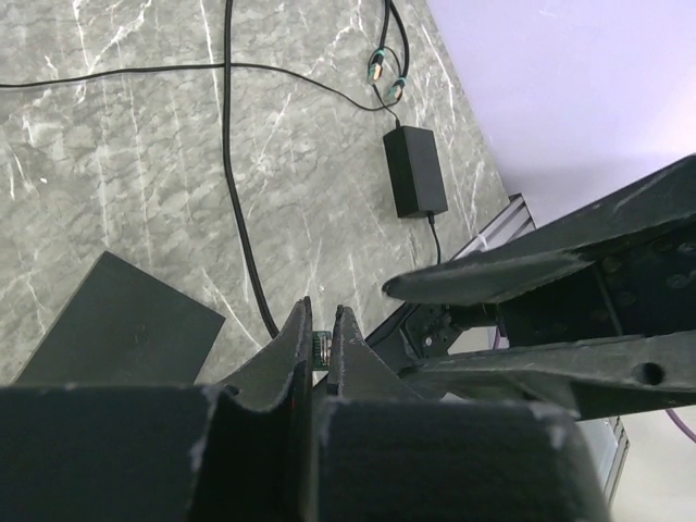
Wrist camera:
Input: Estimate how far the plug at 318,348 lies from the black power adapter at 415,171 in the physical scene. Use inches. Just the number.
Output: 16.8
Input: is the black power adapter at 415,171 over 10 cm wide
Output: no
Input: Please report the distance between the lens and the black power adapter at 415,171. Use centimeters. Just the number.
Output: 49.9
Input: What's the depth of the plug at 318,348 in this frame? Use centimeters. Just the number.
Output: 10.3
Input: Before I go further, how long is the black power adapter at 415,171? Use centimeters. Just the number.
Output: 10.7
